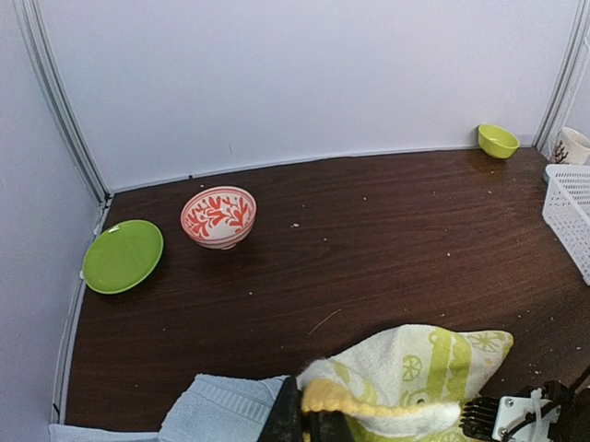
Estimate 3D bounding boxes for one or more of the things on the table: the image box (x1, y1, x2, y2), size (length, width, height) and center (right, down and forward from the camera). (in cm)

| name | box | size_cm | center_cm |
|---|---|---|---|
| green plate | [83, 220, 163, 295] | [14.0, 13.6, 1.7] | [-28.3, 5.8, 45.3] |
| red and white bowl | [181, 186, 256, 250] | [11.6, 11.2, 5.7] | [-11.6, 0.7, 46.8] |

